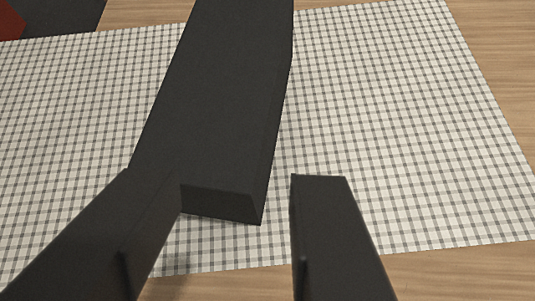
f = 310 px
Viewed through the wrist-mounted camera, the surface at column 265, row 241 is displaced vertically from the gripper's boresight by 11.8 centimeters down.
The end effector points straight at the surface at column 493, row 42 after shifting 23.8 centimeters right and 1.9 centimeters up.
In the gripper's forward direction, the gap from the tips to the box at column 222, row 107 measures 12.6 centimeters.
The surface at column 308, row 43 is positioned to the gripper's right.
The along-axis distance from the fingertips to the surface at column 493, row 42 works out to 27.3 centimeters.
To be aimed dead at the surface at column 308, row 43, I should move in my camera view up.
